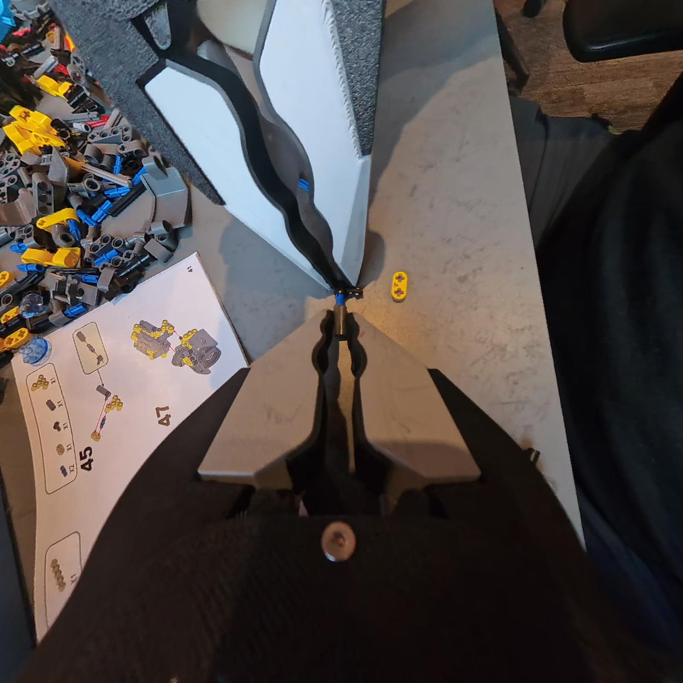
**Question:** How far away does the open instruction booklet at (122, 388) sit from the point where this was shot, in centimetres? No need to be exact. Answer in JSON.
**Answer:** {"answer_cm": 16}

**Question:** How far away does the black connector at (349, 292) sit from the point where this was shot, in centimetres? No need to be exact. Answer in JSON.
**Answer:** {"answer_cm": 16}

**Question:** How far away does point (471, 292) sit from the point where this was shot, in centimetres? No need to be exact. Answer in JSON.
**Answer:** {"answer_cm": 15}

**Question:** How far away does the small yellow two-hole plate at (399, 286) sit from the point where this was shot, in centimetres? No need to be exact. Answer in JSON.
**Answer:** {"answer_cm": 15}

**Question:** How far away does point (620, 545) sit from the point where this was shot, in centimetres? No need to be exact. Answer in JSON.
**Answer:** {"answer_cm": 18}

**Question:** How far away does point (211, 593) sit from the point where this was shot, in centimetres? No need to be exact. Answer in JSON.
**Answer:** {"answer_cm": 4}

